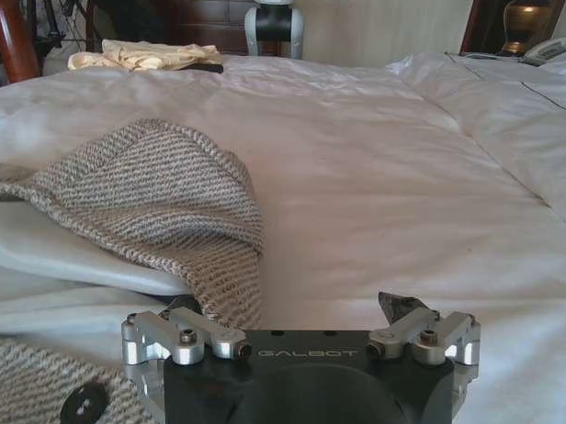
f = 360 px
The surface at [401, 104] appears at a camera distance of 33.7 inches.
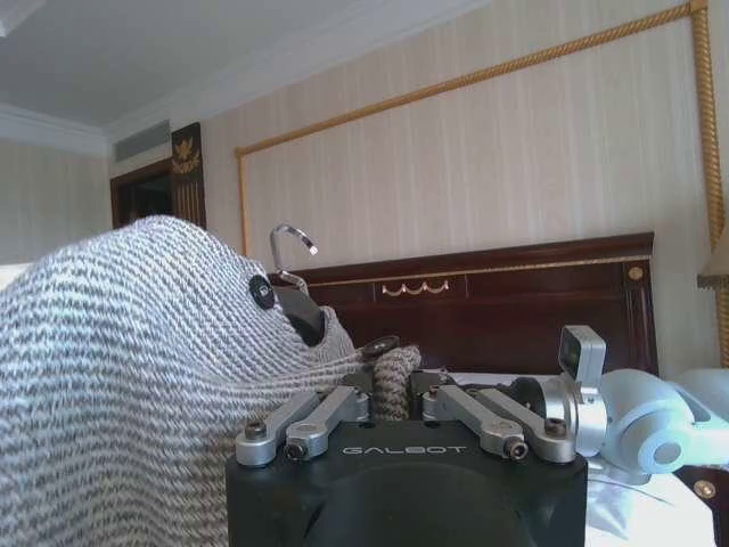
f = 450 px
The surface at [581, 285] appears at a camera distance of 68.6 inches.
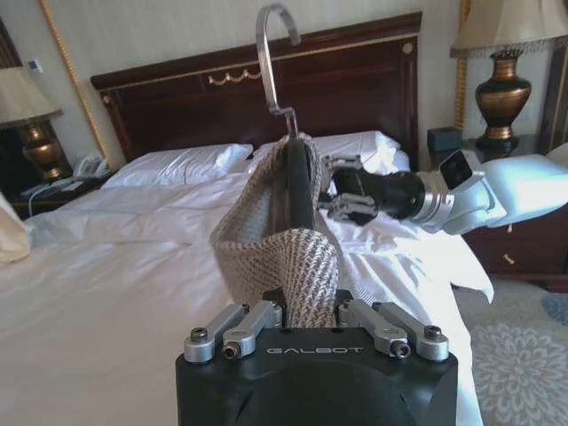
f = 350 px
The surface at [388, 108] appears at a camera distance of 72.7 inches.
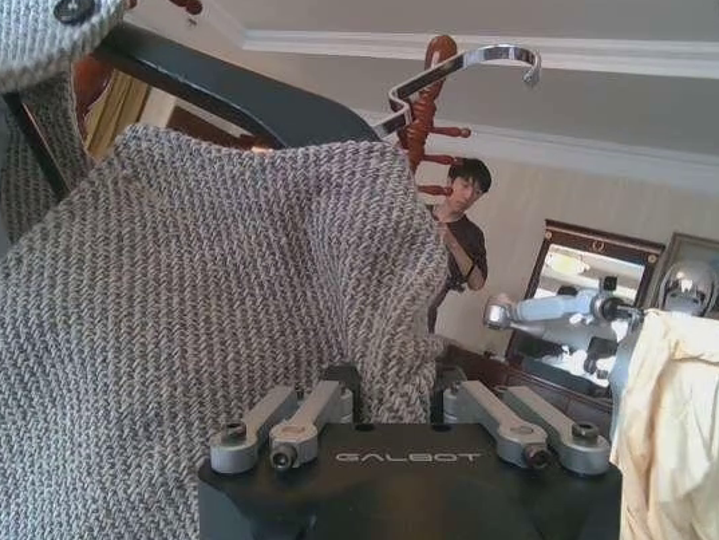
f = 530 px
The surface at [366, 95] appears at a camera distance of 166.6 inches.
